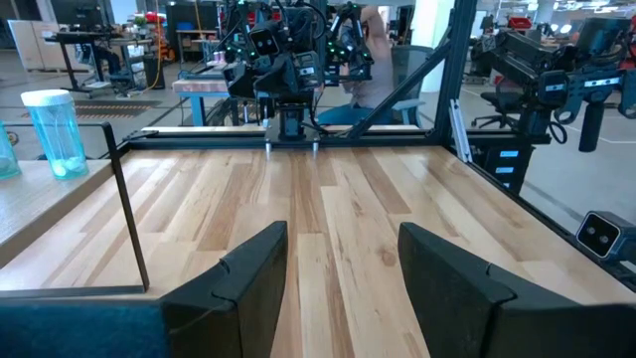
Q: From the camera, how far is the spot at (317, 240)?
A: 42.6 centimeters.
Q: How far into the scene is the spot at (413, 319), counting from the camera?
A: 31.1 centimeters.
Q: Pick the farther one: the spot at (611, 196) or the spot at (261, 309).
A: The spot at (611, 196).
